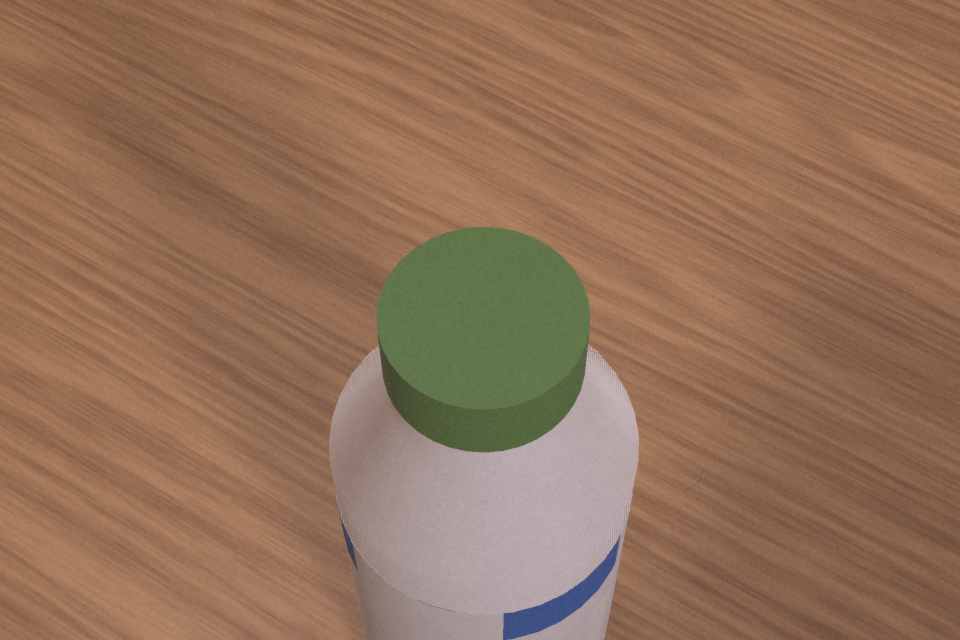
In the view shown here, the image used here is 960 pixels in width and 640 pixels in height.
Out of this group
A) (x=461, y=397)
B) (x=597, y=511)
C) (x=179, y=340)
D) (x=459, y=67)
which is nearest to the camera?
(x=461, y=397)

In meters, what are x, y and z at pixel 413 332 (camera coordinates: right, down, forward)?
(-0.009, 0.002, 0.210)

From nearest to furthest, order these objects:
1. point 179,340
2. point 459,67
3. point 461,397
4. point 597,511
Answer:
point 461,397
point 597,511
point 179,340
point 459,67

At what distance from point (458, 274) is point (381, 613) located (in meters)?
0.08

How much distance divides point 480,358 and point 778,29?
0.749ft

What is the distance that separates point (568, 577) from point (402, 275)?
0.06m

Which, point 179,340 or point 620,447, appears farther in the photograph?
point 179,340

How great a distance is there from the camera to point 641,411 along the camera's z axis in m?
0.34

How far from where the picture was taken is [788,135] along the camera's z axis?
38.6 cm

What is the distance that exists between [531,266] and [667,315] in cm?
14.7

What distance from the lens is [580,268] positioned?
1.198 ft

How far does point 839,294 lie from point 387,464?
0.557 feet

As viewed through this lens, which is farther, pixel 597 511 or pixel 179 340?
pixel 179 340

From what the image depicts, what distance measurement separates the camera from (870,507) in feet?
1.09

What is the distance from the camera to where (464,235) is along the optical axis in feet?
0.72

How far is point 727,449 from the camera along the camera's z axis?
0.34 metres

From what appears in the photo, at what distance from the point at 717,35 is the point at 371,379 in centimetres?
20.8

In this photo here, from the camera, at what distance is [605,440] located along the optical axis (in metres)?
0.23

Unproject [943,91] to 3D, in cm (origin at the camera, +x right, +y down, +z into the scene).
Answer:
(12.1, -6.0, 39.3)

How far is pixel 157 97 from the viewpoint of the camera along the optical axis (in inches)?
15.49

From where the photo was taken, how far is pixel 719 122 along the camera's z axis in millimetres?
388

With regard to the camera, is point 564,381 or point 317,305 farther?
point 317,305

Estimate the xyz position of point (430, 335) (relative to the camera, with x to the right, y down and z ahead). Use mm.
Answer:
(-7, 2, 210)
